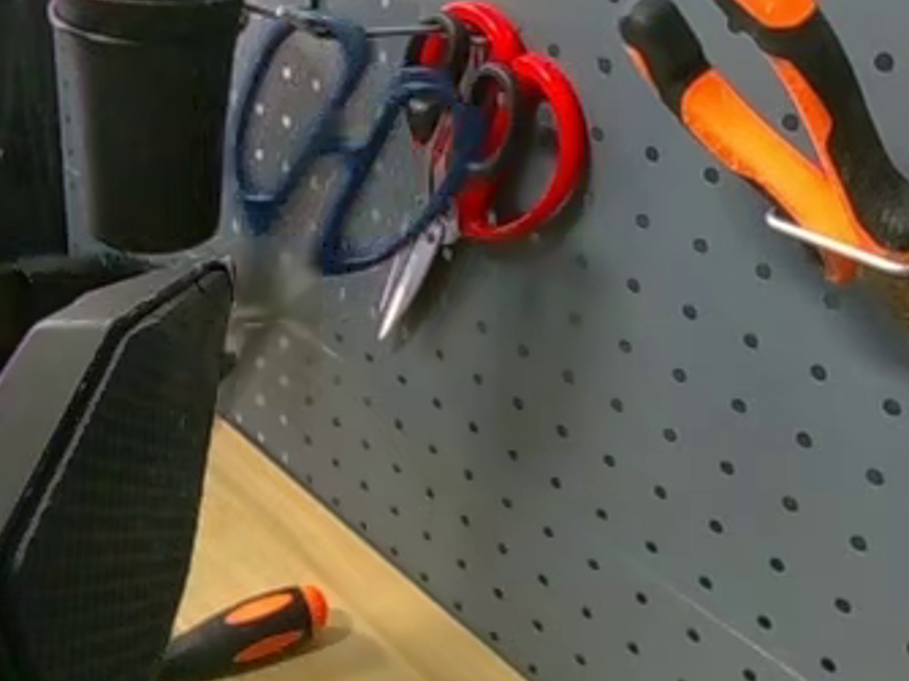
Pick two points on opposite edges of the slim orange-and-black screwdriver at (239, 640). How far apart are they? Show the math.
Actual span ≈ 2.8 cm
Edges: (228, 606), (250, 671)
Apparent span = √((250 − 228)² + (671 − 606)²) = 69 px
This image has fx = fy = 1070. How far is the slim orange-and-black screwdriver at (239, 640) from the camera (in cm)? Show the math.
Distance from the camera = focal length × actual span ÷ apparent span = 1070 × 2.8 ÷ 69 = 43.4 cm
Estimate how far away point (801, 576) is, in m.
0.362
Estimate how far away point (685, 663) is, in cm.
41.2
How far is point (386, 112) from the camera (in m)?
0.438
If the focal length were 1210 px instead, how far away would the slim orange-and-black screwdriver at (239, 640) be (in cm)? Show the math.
Distance from the camera = focal length × actual span ÷ apparent span = 1210 × 2.8 ÷ 69 = 49.1 cm
